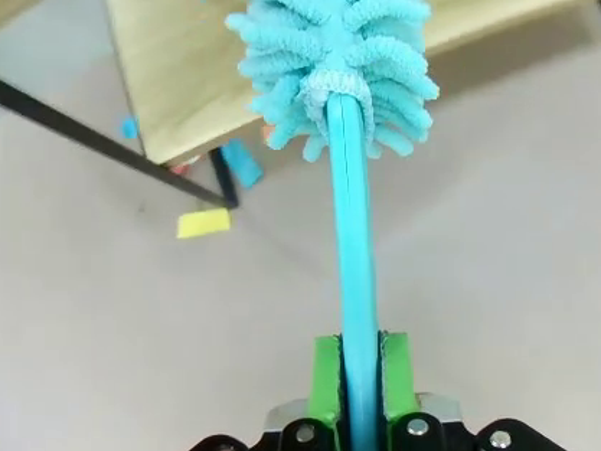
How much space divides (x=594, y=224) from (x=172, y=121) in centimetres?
34.6

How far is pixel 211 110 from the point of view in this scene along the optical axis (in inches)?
11.66

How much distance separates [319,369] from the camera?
0.129m

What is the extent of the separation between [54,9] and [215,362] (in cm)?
165.9

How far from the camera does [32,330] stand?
482mm

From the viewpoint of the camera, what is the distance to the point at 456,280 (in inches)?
16.41

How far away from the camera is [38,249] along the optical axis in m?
0.490

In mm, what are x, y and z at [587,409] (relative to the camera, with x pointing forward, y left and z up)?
(384, -244, -160)

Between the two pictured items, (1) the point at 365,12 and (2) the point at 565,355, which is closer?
(1) the point at 365,12

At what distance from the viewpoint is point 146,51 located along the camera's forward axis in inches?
12.17

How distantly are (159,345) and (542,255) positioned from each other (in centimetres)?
34.4

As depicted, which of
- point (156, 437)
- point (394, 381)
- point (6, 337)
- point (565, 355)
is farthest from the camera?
point (6, 337)

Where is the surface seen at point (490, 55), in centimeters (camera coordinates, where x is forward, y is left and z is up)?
(43.0, -16.9, 15.2)

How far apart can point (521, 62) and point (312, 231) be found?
24.0 cm

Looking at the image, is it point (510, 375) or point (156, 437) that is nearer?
point (510, 375)

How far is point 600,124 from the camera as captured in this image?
15.94 inches

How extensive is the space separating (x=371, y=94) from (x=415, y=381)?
13.00 inches

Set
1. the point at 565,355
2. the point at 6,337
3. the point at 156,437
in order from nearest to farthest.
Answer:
the point at 565,355 < the point at 156,437 < the point at 6,337

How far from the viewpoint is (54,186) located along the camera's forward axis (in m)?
0.494

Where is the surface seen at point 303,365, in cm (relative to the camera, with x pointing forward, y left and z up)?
(43.2, -0.2, -11.8)

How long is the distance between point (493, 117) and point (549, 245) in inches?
4.73

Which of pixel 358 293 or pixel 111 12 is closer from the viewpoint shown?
pixel 358 293

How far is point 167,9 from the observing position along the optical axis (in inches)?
12.18
